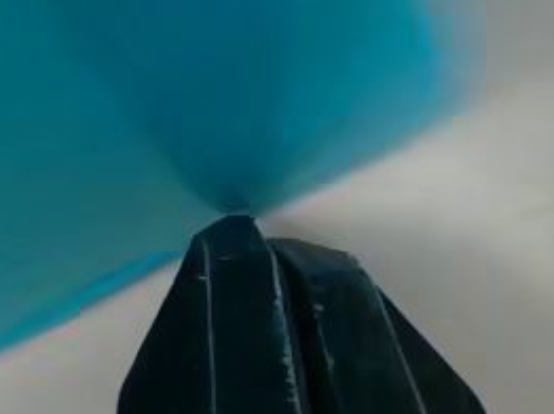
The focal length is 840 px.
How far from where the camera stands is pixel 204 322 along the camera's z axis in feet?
0.235

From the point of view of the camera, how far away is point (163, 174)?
0.086 metres

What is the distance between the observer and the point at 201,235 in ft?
0.267

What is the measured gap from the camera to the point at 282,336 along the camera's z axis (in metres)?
0.070
